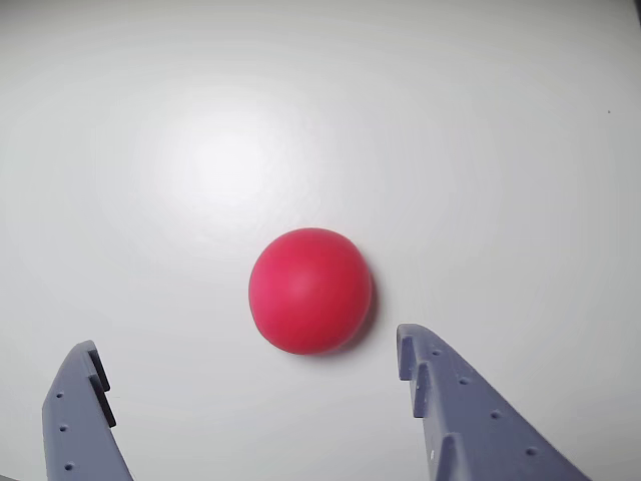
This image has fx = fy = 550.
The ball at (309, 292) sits 233 millimetres from the camera.
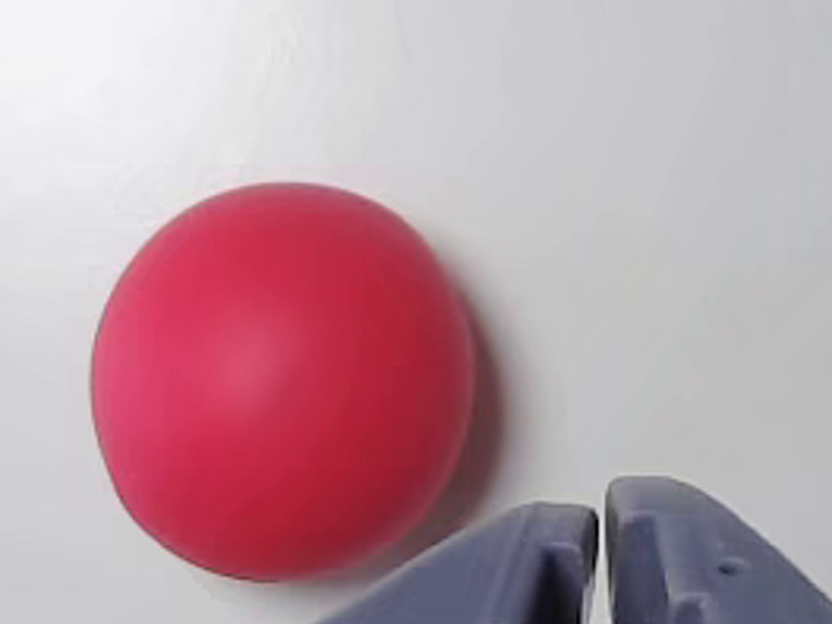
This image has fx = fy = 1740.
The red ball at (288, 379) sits 234 millimetres from the camera.
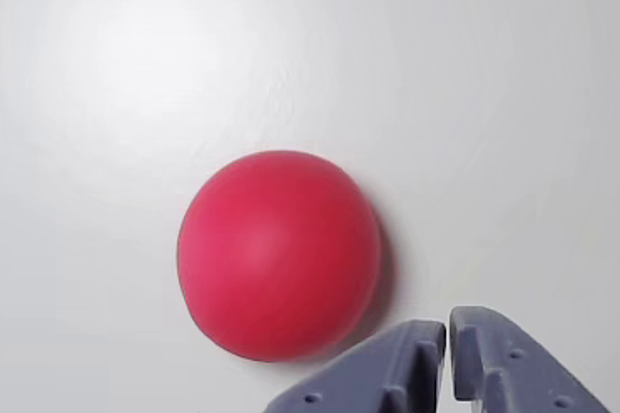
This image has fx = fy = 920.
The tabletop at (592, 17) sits 305 millimetres from the camera.
